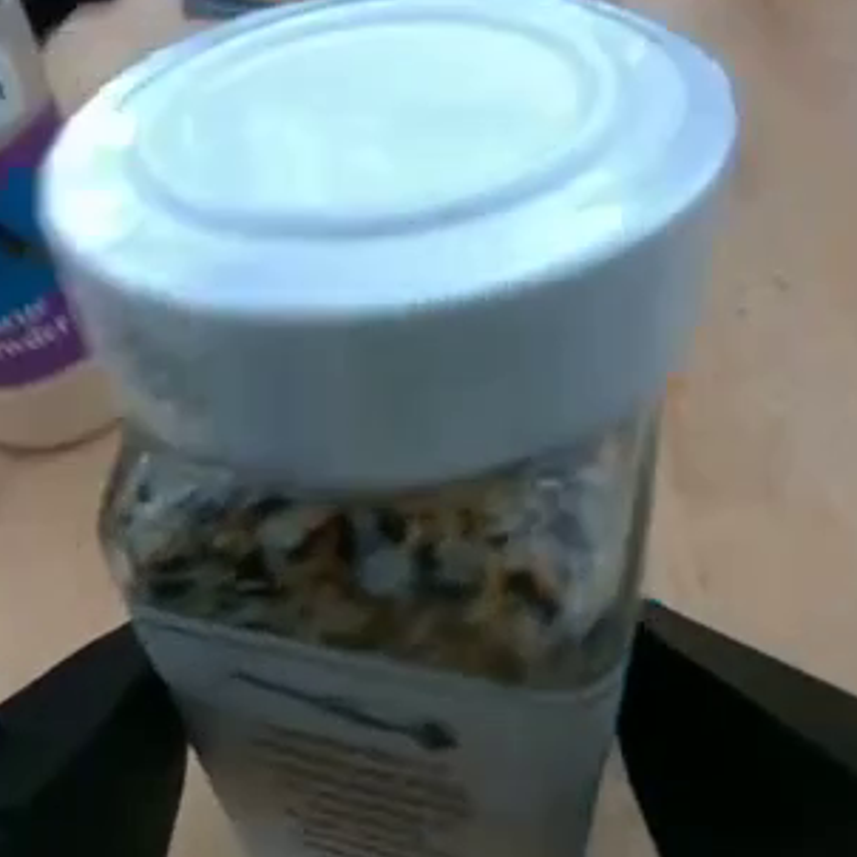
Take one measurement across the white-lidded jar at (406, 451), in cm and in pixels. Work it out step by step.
True size: about 4.1 cm
Edges: (122, 394), (647, 501)
Size in the image = sqrt((647 - 122)^2 + (501 - 394)^2) = 536 px
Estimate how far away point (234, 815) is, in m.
0.107
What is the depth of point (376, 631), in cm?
7.1
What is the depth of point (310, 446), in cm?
6.1
